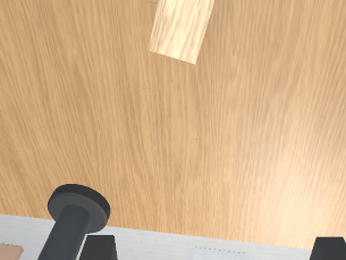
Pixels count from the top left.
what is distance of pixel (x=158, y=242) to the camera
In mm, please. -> 2198 mm
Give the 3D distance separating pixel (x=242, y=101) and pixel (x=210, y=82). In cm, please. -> 4.2 cm
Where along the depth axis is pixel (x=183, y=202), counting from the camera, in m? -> 0.540 m
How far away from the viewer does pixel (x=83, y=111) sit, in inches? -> 18.5 in
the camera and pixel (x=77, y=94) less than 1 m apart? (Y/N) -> Y
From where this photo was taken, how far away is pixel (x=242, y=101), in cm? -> 42.2 cm
